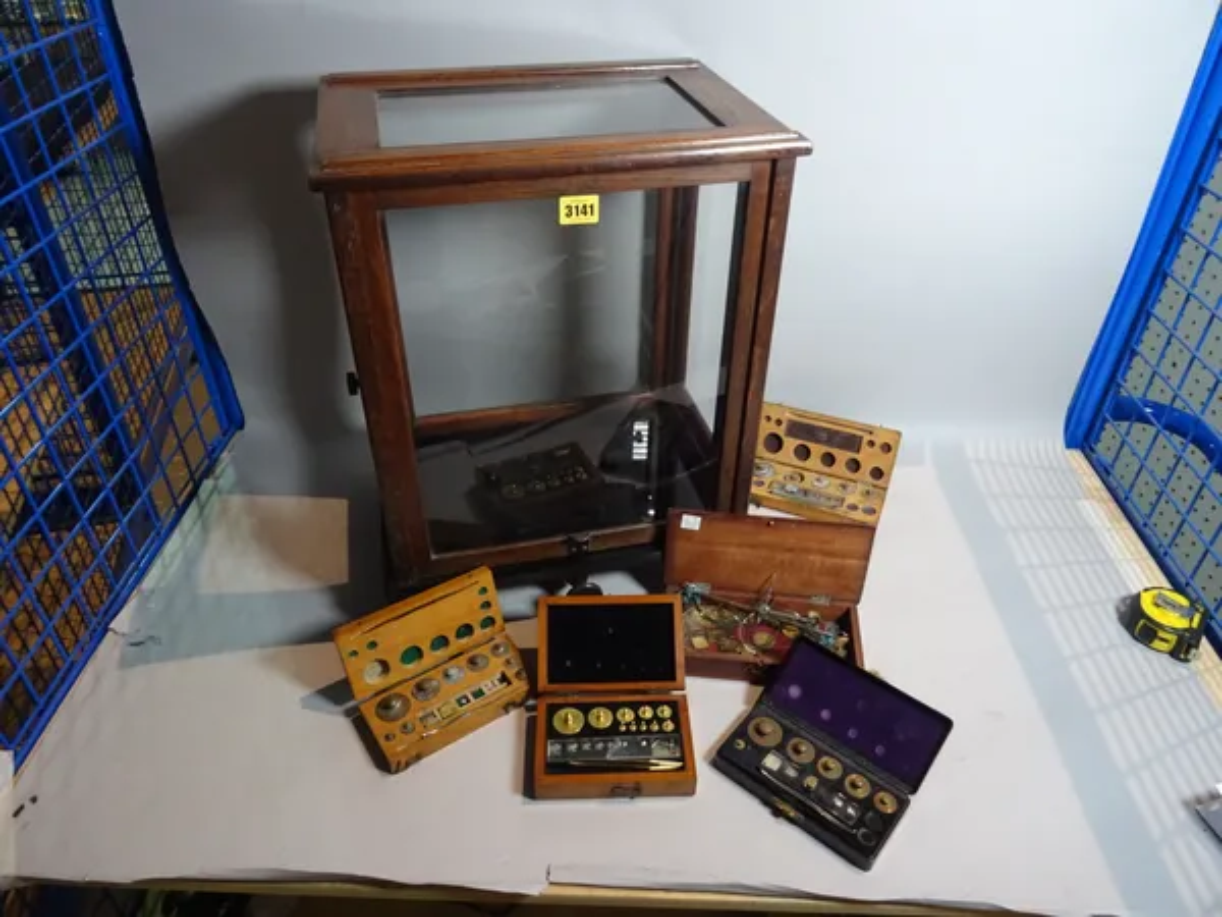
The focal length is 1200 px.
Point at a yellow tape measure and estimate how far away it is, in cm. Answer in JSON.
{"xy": [1165, 622], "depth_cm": 103.8}
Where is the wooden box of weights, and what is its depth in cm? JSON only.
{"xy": [432, 667], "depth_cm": 95.8}
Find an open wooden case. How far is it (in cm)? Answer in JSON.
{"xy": [764, 573], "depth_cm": 103.0}
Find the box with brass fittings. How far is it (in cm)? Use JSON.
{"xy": [834, 750], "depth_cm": 92.3}
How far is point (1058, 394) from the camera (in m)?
1.323
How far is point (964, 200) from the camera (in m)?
1.180
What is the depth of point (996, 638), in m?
1.053
